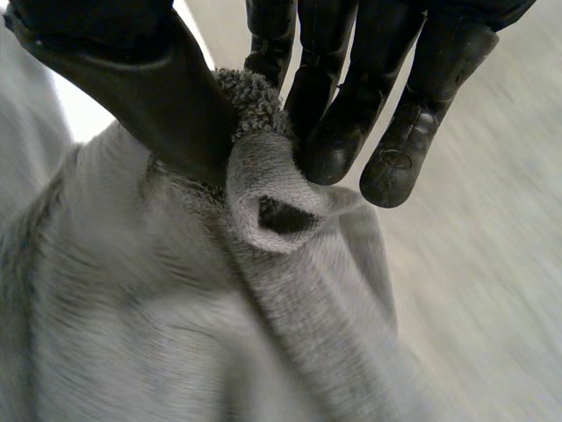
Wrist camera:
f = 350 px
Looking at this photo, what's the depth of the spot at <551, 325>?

The spot at <551, 325> lies at roughly 52 cm from the camera.

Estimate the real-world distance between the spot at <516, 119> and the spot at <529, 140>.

Straight-line distance, the spot at <516, 119> to the spot at <529, 140>: 4 cm.

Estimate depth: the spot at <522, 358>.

In this image, the depth of the spot at <522, 358> is roughly 53 cm.

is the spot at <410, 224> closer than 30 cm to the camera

No

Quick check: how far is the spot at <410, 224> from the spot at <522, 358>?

The direct distance between the spot at <410, 224> and the spot at <522, 358> works out to 26 cm.

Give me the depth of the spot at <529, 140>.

The camera is separated from the spot at <529, 140> by 53 cm.

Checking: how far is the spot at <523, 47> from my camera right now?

The spot at <523, 47> is at a depth of 53 cm.

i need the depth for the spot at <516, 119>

The distance from the camera to the spot at <516, 119> is 54 cm.

